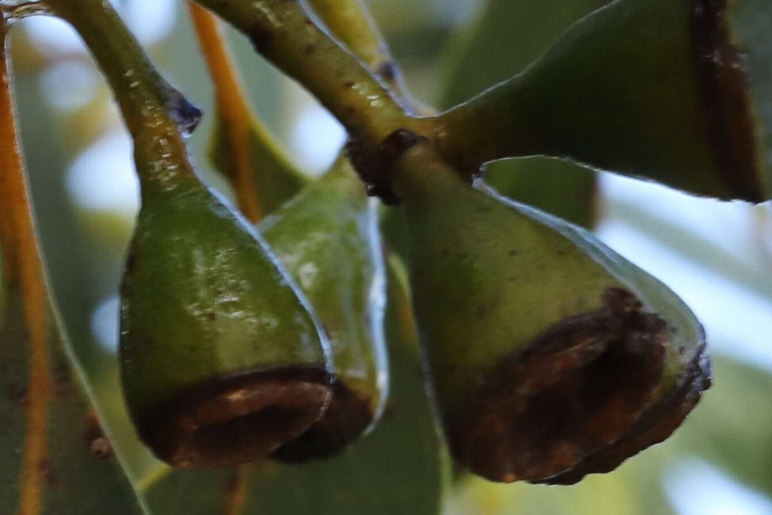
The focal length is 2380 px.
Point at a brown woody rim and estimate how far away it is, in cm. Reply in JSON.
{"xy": [576, 399], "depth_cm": 8.7}
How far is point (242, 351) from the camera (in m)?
0.087
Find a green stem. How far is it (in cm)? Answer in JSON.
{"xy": [240, 9], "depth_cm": 9.4}
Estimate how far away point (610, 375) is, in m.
0.087
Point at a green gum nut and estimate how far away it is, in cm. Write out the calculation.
Location: (538, 334)
Edge pixels: (393, 168), (646, 444)
Size in pixels = sqrt((646 - 393)^2 + (444 - 168)^2) = 374 px
Real size: about 1.4 cm
Distance from the camera = focal length * real size / size in pixels = 2380 * 1.4 / 374 = 8.9 cm
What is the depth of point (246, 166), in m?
0.138
